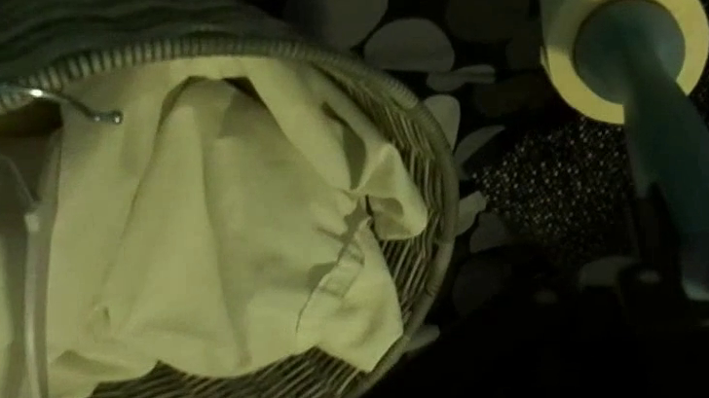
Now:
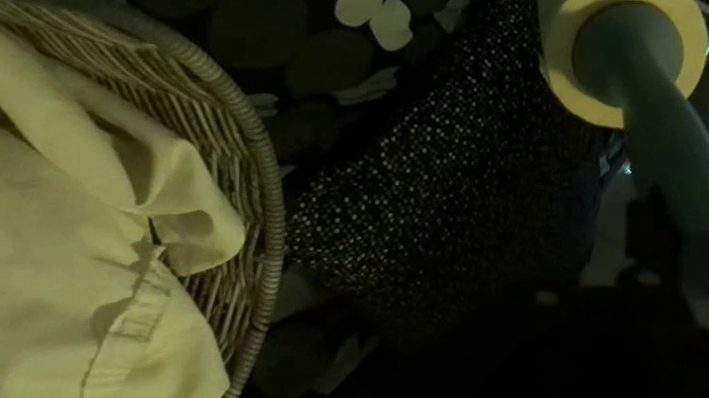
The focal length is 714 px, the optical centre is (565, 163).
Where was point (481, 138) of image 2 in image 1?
hidden
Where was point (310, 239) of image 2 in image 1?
[507, 194]
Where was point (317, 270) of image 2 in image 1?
[510, 219]
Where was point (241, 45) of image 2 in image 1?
[470, 22]
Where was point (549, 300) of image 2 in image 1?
on the gripper
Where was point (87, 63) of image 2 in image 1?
[332, 71]
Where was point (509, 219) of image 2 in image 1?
hidden
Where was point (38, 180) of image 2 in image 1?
[287, 161]
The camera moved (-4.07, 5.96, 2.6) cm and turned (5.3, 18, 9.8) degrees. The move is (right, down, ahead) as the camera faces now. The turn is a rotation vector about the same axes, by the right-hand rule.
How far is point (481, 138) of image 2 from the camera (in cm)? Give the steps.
In image 1: hidden, so can't triangulate
Estimated depth ≈ 78.6 cm
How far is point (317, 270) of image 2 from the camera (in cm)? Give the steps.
In image 1: (510, 219)
Lens distortion: small
Without the rotation = (510, 219) rotated by (-5.3, -18, -9.8) degrees = (287, 323)
Parallax in y = 323 − 270 = 53 px
Pixels from centre = 323 − 163 = 160 px
Depth = (focal length × move down − pixels from centre × move ahead) / parallax = (714 × 5.96 − 160 × 2.6) / 53 = (4255.44 − 416) / 53 = 3839.44 / 53 = 72.4 cm
